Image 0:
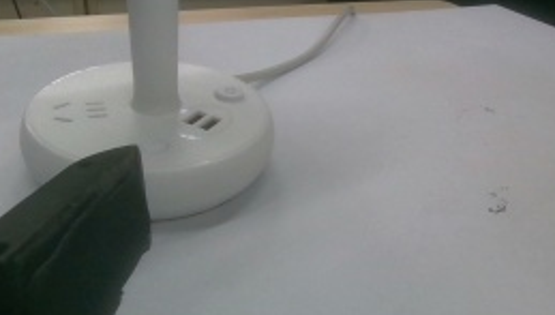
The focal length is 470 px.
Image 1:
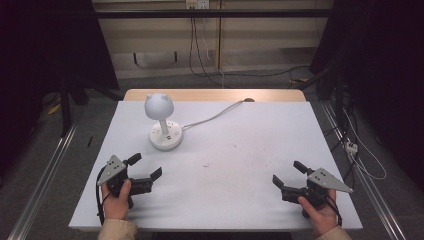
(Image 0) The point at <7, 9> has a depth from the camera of 1261 millimeters.
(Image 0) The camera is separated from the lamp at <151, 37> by 207 millimeters.
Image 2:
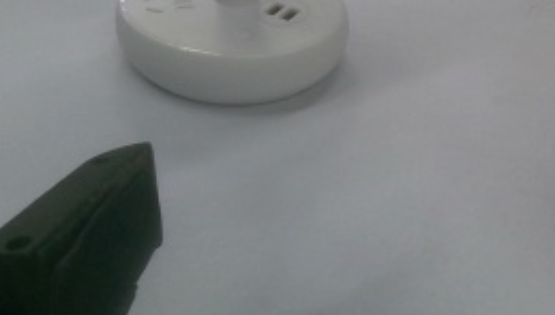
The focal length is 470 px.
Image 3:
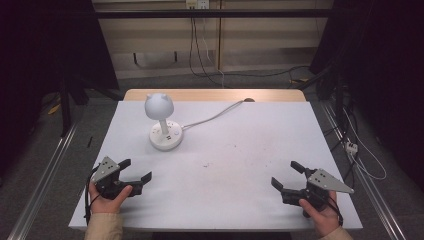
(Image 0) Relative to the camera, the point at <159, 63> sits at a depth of 214 millimeters.
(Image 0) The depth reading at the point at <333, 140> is 281 millimeters.
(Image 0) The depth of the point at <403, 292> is 188 millimeters.
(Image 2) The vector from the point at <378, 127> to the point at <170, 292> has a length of 116 millimeters.
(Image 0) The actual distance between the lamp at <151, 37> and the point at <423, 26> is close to 393 millimeters.
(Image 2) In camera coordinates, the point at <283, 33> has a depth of 214 millimeters.
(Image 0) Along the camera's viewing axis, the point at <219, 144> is 212 millimeters out.
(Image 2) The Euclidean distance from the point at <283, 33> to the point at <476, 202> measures 113 millimeters.
